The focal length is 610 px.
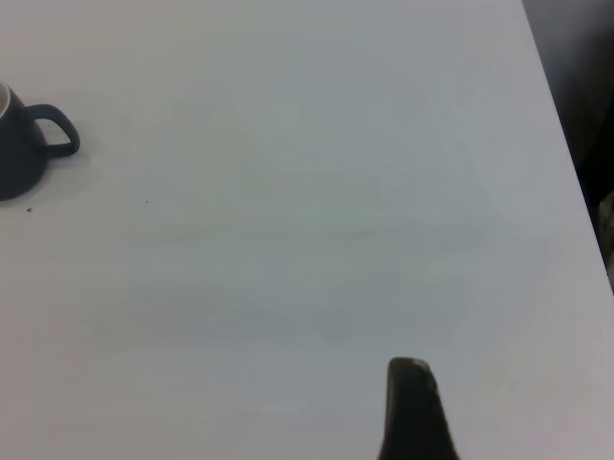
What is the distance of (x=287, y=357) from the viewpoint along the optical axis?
491 mm

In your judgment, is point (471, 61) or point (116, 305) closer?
point (116, 305)

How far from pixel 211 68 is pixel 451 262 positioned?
334mm

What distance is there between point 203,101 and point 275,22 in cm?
14.3

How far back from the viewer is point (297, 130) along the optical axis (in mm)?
619

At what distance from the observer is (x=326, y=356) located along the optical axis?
491 mm

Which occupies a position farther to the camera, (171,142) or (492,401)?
(171,142)

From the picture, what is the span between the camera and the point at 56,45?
0.688 m

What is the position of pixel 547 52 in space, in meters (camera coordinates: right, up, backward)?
(0.345, 0.256, -0.896)

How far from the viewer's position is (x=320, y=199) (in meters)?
0.574

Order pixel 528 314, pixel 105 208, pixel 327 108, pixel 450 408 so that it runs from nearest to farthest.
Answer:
pixel 450 408
pixel 528 314
pixel 105 208
pixel 327 108

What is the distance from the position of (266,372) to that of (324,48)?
1.233ft

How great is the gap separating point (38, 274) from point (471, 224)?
38.6 centimetres

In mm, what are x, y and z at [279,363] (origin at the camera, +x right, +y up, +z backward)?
(-22, -107, -488)

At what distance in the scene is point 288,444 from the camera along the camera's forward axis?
0.454m

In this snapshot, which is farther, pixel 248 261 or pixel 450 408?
pixel 248 261

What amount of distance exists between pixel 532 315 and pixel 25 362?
41.2 centimetres

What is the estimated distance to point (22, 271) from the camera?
533 millimetres

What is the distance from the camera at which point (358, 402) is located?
47.1 cm

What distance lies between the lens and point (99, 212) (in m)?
0.566

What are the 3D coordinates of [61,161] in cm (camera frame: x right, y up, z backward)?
(-24.0, 6.7, -59.9)

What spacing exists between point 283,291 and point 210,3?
391 millimetres

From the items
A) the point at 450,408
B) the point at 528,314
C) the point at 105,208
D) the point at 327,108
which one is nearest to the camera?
the point at 450,408
